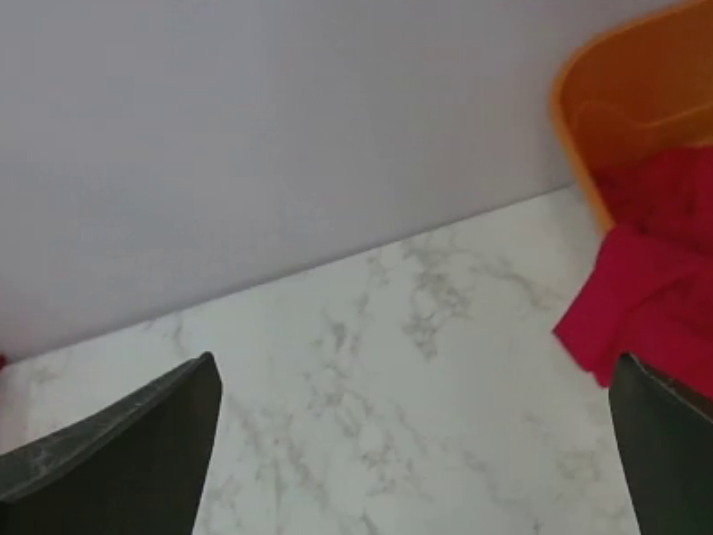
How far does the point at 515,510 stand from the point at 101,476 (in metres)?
0.47

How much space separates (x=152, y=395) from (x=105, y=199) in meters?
0.53

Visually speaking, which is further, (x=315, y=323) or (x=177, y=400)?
(x=315, y=323)

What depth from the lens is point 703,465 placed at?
0.10 m

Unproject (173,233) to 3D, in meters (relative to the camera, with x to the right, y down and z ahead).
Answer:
(-0.166, -0.031, 0.661)

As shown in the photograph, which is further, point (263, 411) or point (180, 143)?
point (263, 411)

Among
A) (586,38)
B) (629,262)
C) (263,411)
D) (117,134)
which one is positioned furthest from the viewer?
(263,411)

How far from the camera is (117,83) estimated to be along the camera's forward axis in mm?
526

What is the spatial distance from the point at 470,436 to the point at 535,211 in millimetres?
226

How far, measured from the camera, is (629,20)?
1.680 feet

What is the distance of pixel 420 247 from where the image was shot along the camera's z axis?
2.232 ft

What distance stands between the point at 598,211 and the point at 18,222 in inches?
19.06

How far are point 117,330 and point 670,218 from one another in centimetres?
56.3

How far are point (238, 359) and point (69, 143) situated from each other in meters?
0.25

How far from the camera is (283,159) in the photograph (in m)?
0.60

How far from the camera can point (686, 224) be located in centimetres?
45.7

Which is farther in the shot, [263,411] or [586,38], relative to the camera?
[263,411]

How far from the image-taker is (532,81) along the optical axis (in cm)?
55.3

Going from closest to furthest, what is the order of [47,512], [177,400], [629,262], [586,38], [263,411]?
[47,512], [177,400], [629,262], [586,38], [263,411]

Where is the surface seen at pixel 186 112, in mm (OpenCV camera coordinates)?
(-129, -118, 552)

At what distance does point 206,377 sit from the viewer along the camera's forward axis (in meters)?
0.14

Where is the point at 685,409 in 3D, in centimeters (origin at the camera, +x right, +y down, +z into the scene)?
(5.2, 2.2, 10.6)

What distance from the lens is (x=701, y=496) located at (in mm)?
98
